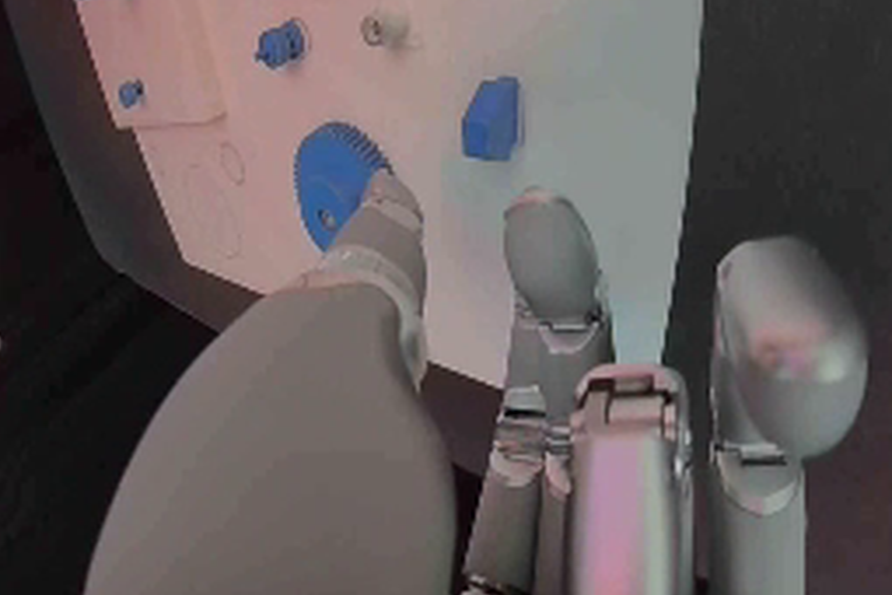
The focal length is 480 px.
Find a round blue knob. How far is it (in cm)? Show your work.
Location: (337, 162)
Edge pixels: (302, 212), (360, 133)
Size in pixels = sqrt((360 - 302)^2 + (212 - 133)^2) = 98 px
Actual size ≈ 4.4 cm
Distance = focal length * actual size / size in pixels = 480 * 4.4 / 98 = 21.6 cm
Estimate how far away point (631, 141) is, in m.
0.139
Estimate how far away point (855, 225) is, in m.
0.110
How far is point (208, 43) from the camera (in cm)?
22.2
